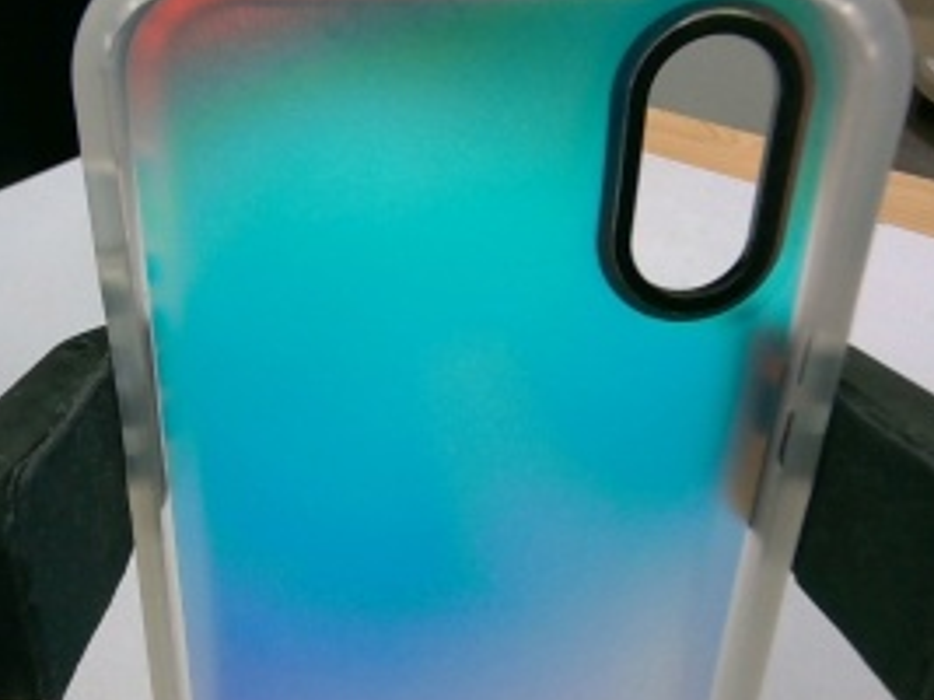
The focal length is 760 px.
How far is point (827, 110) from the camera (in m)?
0.06
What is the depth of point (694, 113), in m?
1.50
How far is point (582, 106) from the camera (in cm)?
6.4
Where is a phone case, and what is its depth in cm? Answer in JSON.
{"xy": [453, 421], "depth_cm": 7.7}
